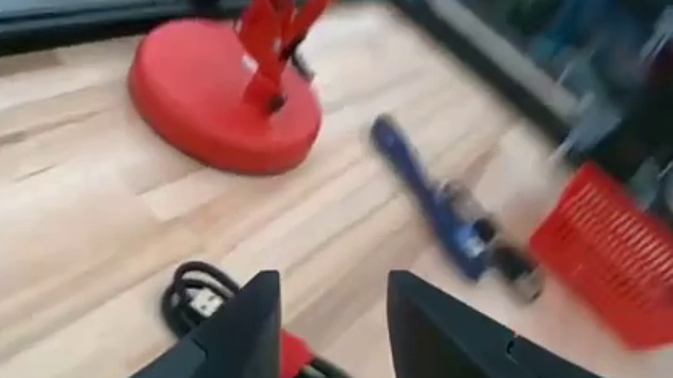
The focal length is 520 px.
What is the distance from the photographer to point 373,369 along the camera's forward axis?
1.004 feet

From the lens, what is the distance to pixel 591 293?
468mm

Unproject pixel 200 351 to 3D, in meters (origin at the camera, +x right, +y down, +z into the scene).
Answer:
(-0.018, 0.022, 0.068)

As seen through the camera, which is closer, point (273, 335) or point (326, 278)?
point (273, 335)

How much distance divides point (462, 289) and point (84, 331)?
26.8 centimetres

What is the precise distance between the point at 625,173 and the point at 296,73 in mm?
437

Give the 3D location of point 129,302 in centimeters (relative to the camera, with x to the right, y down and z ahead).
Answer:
(-10.5, 5.8, 25.6)

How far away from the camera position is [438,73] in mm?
654

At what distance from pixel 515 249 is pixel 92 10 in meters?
0.380

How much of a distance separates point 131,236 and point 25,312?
7.0 centimetres

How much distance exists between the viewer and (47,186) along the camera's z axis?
27.6cm

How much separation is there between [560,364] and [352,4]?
651 millimetres

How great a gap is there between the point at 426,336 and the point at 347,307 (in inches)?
9.81

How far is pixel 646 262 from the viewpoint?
0.524 metres

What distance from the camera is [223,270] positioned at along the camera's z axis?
29.9 cm

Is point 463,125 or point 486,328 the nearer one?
point 486,328

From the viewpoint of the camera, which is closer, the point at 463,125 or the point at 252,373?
the point at 252,373

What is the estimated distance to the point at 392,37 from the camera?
66.0cm

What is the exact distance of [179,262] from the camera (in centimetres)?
28.7

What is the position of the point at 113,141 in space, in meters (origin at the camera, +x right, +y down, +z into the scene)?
(-0.142, -0.030, 0.322)

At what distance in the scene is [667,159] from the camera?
2.080 feet

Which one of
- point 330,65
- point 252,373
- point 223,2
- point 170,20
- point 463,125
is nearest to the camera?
point 252,373

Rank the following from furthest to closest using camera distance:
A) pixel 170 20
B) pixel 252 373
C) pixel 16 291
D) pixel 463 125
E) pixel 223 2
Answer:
1. pixel 463 125
2. pixel 223 2
3. pixel 170 20
4. pixel 16 291
5. pixel 252 373
